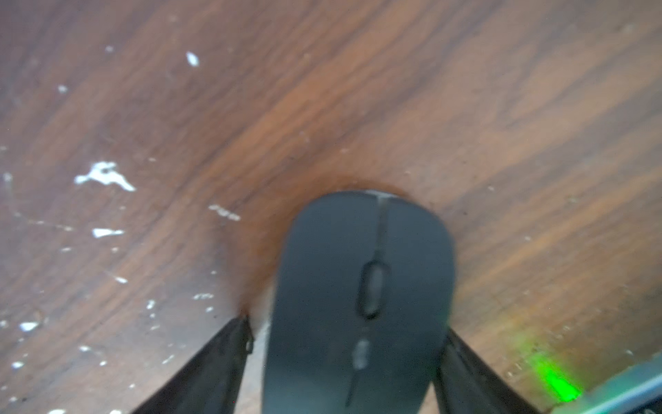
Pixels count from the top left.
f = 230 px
how far away is pixel (314,383) from the camera in this shot
I need it in cm. Tell me briefly. Answer: About 7.5 cm from the camera.
I want to know how far pixel (472,377) is from pixel (579,19). I need it in cm. Tell me briefly. Answer: Just about 10.4 cm.
Checking: how far is pixel (472,377) from my camera right now? I need it in cm. Tell me briefly. Answer: Looks like 6.4 cm.
What is the depth value of pixel (214,288)? I need it in cm. Tell me briefly. Answer: Around 9.1 cm.
Pixel (314,383) from pixel (161,274), distance? I need it in cm. Tell me briefly. Answer: ~6.8 cm
Pixel (125,308): less than 6.4 cm from camera? Return a boolean. Answer: False
